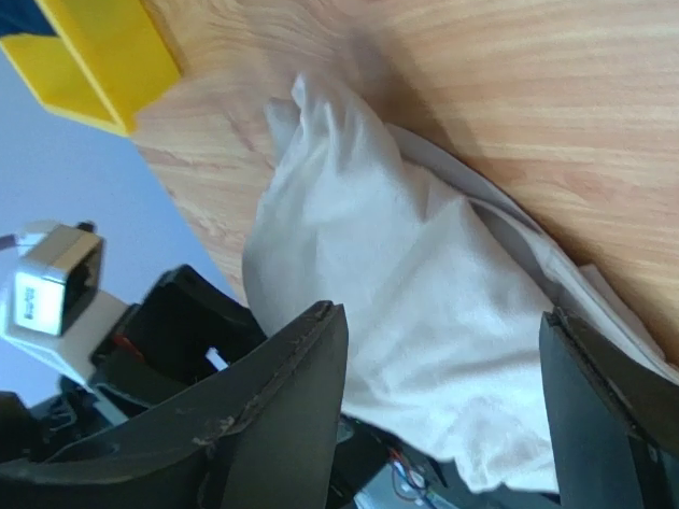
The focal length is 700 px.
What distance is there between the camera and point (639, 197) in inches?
9.63

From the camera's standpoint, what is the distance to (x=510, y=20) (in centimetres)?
24.2

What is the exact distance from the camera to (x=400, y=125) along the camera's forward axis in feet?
1.13

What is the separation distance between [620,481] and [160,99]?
60.3 cm

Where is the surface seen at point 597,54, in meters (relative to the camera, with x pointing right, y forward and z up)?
(0.086, 0.220, 0.067)

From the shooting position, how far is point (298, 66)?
392 millimetres

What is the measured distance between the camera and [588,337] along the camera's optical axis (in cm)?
11.2

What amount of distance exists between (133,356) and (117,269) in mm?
563

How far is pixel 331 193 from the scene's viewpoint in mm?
329

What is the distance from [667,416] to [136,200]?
34.23 inches

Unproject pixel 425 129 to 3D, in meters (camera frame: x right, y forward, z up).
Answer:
(0.042, 0.329, 0.060)

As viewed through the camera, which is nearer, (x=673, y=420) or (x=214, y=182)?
(x=673, y=420)

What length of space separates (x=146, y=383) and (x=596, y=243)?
0.721ft

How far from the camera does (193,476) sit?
0.223 feet

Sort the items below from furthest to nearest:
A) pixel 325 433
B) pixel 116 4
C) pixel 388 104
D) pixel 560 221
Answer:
pixel 116 4, pixel 388 104, pixel 560 221, pixel 325 433

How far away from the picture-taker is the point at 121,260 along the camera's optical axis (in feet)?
2.94

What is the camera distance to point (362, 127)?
0.31 m

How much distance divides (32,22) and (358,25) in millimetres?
338

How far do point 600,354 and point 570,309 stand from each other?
20.3 centimetres

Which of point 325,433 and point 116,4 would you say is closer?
point 325,433

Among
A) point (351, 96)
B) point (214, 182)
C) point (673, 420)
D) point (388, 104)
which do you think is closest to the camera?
point (673, 420)

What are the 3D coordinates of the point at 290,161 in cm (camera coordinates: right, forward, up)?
(-2.2, 33.8, 4.4)

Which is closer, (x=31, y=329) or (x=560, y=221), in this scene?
(x=560, y=221)
